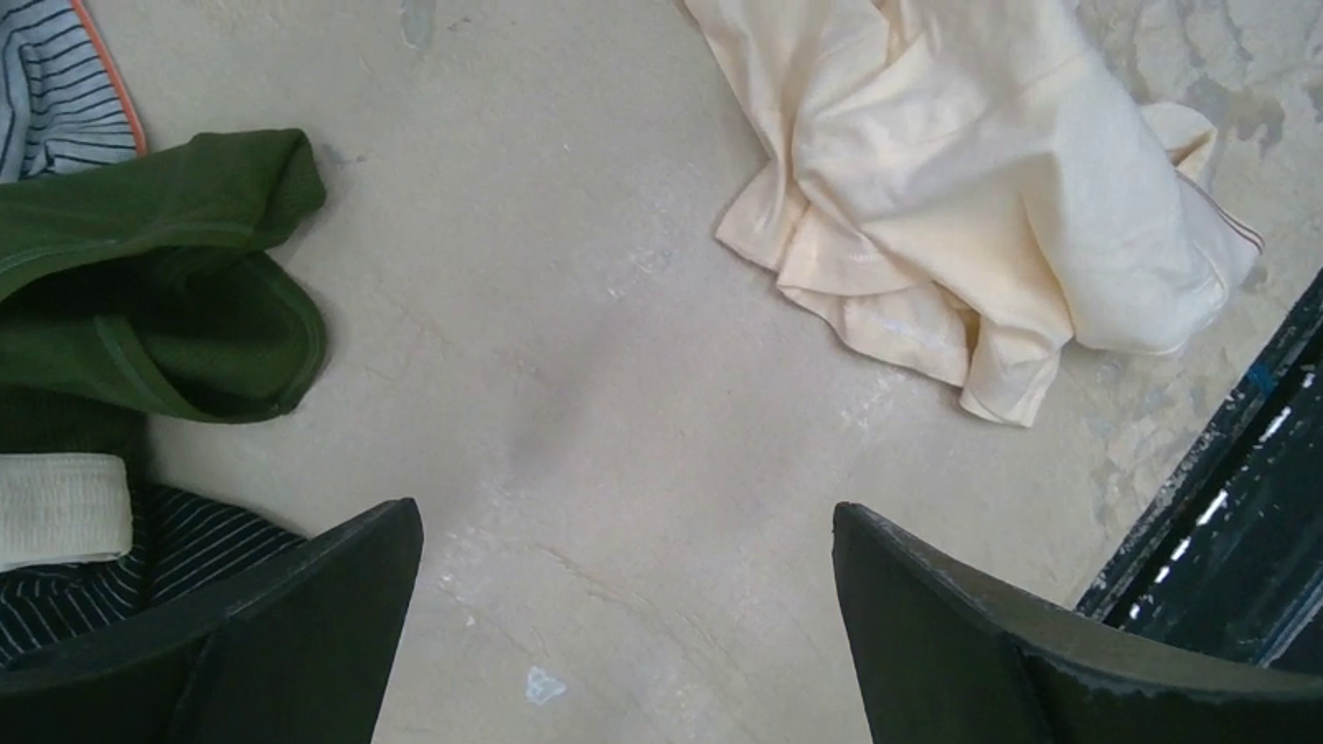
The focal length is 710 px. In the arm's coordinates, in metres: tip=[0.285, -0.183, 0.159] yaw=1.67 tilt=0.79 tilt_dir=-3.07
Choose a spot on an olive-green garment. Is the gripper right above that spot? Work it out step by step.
Olive-green garment: pixel (127, 306)
Where the gripper would land: (628, 440)
Offset right in the image: about -0.168 m
Offset up in the image: about 0.050 m
Image right, in the arm's axes = (cos(yaw), sin(yaw)) = (cos(1.67), sin(1.67)) = (-0.099, 0.995)
Image up, in the arm's axes = (-sin(yaw), cos(yaw)) = (-0.995, -0.099)
Move = offset right * image right + offset up * image up = -0.168 * (-0.099, 0.995) + 0.050 * (-0.995, -0.099) = (-0.033, -0.172) m
New position = tip + move = (0.285, -0.183) + (-0.033, -0.172) = (0.252, -0.355) m
Length of the move = sqrt((-0.033)^2 + (-0.172)^2) = 0.175 m
Lined up (within 0.02 m)? 0.175 >= 0.02, so no
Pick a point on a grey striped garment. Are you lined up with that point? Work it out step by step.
Grey striped garment: pixel (40, 108)
Where the gripper would land: (628, 440)
Offset right in the image: about -0.220 m
Offset up in the image: about 0.125 m
Image right, in the arm's axes = (cos(yaw), sin(yaw)) = (cos(1.67), sin(1.67)) = (-0.099, 0.995)
Image up, in the arm's axes = (-sin(yaw), cos(yaw)) = (-0.995, -0.099)
Move = offset right * image right + offset up * image up = -0.220 * (-0.099, 0.995) + 0.125 * (-0.995, -0.099) = (-0.103, -0.231) m
New position = tip + move = (0.285, -0.183) + (-0.103, -0.231) = (0.182, -0.414) m
Length of the move = sqrt((-0.103)^2 + (-0.231)^2) = 0.253 m
Lined up (within 0.02 m)? 0.253 >= 0.02, so no
